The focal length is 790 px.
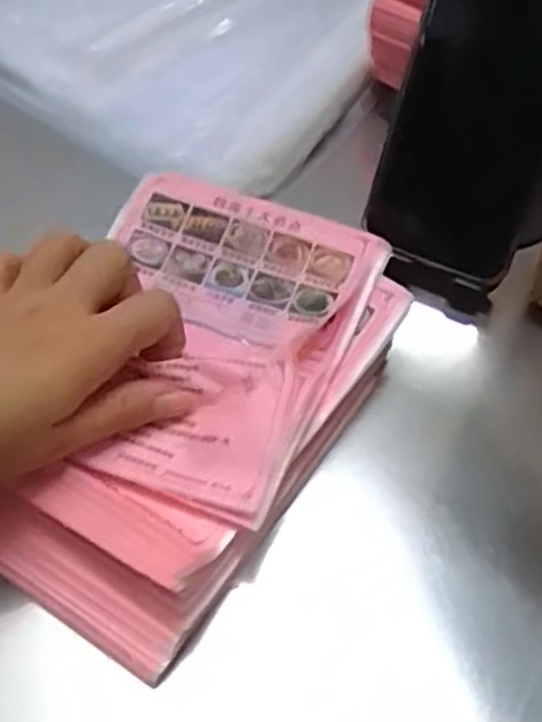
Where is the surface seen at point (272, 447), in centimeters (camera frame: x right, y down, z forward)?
(0.1, 3.4, 30.8)

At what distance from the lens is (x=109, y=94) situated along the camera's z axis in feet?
1.617

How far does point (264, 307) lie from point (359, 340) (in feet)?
0.153

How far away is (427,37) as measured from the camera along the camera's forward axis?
0.359 metres

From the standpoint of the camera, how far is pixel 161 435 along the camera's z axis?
1.065ft

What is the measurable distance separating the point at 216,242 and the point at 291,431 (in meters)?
0.110

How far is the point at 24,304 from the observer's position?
317mm

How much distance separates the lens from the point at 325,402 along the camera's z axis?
0.332m

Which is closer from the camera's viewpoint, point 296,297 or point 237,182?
point 296,297

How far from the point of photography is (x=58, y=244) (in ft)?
1.090

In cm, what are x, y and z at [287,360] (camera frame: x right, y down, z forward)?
(0.7, 0.0, 33.1)

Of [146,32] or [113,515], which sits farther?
[146,32]

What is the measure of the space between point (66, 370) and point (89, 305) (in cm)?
3.5

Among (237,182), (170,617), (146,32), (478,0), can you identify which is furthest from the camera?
(146,32)

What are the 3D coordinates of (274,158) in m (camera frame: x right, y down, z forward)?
(0.002, -0.113, 0.436)

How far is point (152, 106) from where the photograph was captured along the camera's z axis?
492mm

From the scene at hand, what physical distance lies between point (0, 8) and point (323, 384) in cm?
32.2

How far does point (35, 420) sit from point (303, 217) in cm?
16.5

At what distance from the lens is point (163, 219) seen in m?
0.382

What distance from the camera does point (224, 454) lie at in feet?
1.016

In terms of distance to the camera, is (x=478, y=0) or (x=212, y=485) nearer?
(x=212, y=485)

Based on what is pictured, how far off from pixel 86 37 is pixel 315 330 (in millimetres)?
290

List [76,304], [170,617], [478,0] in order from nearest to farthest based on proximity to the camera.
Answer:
[170,617], [76,304], [478,0]
